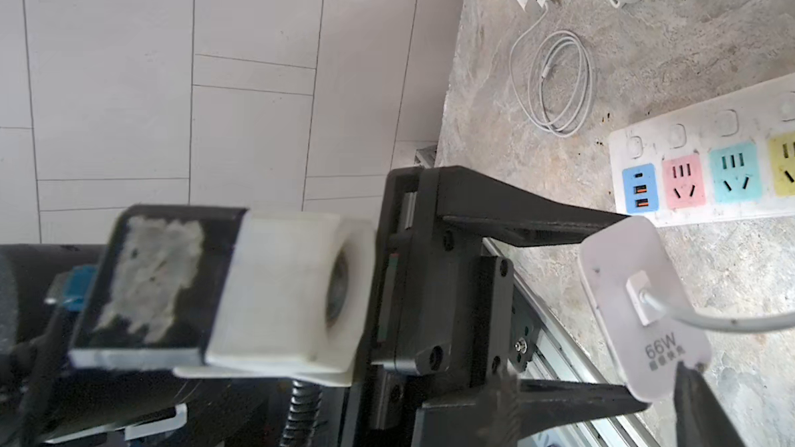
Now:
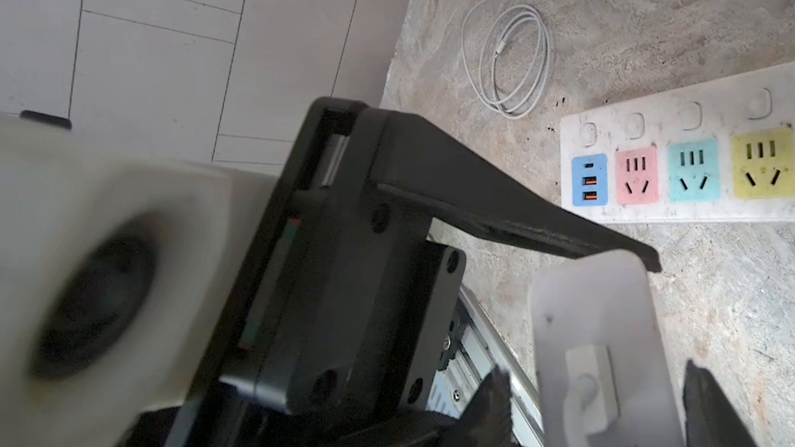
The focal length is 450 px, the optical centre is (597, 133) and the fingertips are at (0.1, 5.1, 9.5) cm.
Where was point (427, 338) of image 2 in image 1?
[496, 325]
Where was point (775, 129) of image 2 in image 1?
out of view
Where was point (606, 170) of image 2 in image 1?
[654, 179]
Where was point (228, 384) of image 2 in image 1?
[377, 365]
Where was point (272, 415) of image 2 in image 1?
[407, 382]
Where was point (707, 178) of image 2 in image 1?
[748, 178]
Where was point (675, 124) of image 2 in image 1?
[714, 131]
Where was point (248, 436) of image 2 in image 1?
[395, 400]
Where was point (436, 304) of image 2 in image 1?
[497, 299]
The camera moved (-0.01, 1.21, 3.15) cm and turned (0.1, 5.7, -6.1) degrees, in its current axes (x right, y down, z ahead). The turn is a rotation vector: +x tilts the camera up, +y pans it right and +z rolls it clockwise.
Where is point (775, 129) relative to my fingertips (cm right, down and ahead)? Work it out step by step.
Match in image 1: out of view, so can't triangulate
Depth ≈ 24.6 cm
Right of the camera = (x - centre x) × depth / focal length = (775 - 597) × 24.6 / 450 = 9.7 cm
Down from the camera = (y - centre y) × depth / focal length = (129 - 133) × 24.6 / 450 = -0.2 cm
Offset = (right, down, depth) - fingertips = (9.7, -0.2, 24.6) - (0.1, 5.1, 9.5) = (9.6, -5.3, 15.1) cm
Is that point where the fingertips would close? no
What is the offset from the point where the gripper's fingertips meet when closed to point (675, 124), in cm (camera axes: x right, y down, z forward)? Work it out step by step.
Match in image 1: (714, 131)
Lens distortion: small
Without the rotation = (714, 131) rotated by (-0.1, -5.7, 6.1) degrees = (667, 142)
Parallax in y = 142 - 124 = 18 px
Pixels from centre = 142 - 133 = 9 px
Depth = (focal length × move down - pixels from centre × move ahead) / parallax = (450 × 1.21 - 9 × 3.15) / 18 = (544.5 - 28.35) / 18 = 516.15 / 18 = 28.7 cm
Right of the camera = (x - centre x) × depth / focal length = (675 - 597) × 28.7 / 450 = 5.0 cm
Down from the camera = (y - centre y) × depth / focal length = (124 - 133) × 28.7 / 450 = -0.6 cm
Offset = (right, down, depth) - fingertips = (5.0, -0.6, 28.7) - (0.1, 5.1, 9.5) = (4.9, -5.7, 19.2) cm
Is that point where the fingertips would close? no
